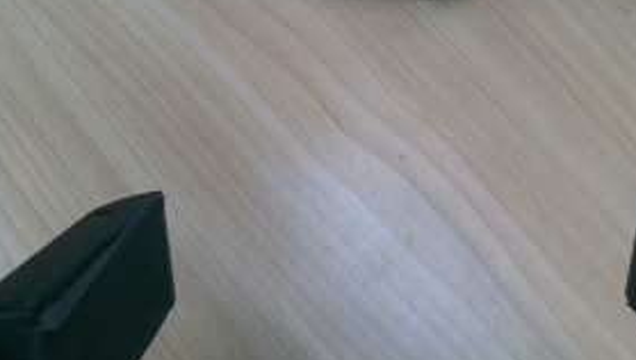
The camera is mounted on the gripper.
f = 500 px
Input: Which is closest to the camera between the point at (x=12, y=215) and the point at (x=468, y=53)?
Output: point at (x=12, y=215)
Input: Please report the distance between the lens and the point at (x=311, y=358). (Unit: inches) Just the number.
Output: 5.8
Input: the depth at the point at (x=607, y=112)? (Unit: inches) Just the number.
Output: 8.9
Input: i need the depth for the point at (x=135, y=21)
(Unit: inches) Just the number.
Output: 6.6
